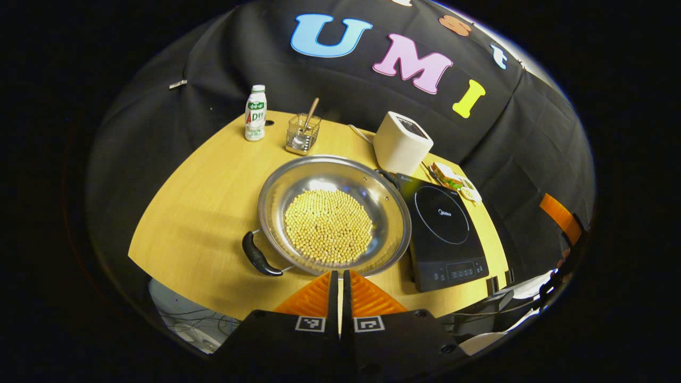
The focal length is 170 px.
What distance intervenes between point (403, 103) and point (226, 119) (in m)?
0.92

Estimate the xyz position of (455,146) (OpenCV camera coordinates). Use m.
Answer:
(0.722, -0.362, 0.914)

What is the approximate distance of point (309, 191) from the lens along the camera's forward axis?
0.35 metres

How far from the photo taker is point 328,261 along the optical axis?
26.2 centimetres

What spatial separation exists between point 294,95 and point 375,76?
396 millimetres

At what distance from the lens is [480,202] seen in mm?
619

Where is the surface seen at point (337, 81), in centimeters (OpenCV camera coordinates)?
(-3.5, -59.3, 62.8)

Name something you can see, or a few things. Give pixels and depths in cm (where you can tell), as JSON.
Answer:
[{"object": "white toaster", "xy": [401, 142], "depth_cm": 44.4}, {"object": "wooden table", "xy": [212, 202], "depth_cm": 27.9}, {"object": "small bottle", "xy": [255, 112], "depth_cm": 38.1}, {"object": "sandwich", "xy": [446, 175], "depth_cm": 56.1}, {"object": "black induction cooktop", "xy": [445, 228], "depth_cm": 34.8}, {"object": "glass holder", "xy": [303, 134]}]

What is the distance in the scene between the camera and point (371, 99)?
0.71m

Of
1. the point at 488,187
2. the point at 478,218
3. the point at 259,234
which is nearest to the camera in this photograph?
the point at 259,234

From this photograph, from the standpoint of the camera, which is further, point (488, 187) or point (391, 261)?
point (488, 187)

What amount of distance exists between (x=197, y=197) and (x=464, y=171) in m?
1.43

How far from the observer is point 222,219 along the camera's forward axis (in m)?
0.26

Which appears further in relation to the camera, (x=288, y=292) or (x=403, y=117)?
(x=403, y=117)

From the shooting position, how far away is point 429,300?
0.25 meters

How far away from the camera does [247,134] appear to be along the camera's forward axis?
434mm

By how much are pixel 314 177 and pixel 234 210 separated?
185 mm

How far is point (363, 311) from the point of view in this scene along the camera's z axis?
0.08 meters
